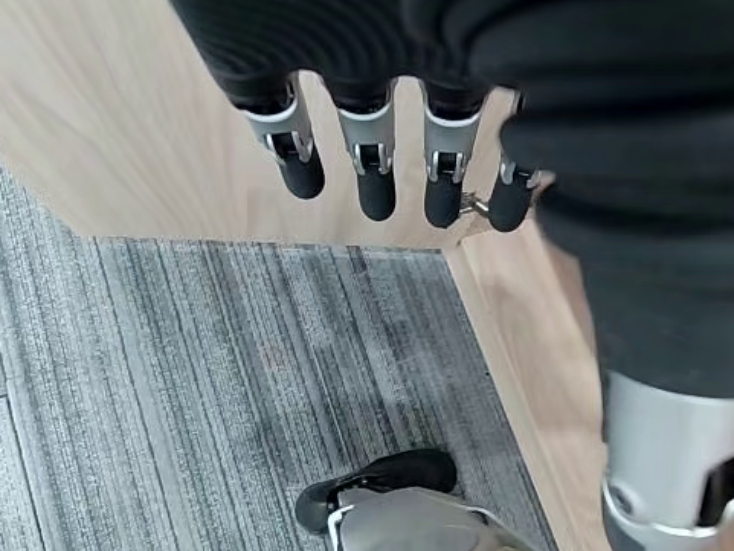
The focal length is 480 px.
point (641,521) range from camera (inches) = 3
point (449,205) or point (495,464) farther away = point (495,464)
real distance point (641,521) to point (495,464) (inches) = 20
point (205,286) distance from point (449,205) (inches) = 18
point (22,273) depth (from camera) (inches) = 22
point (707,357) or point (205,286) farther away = point (205,286)
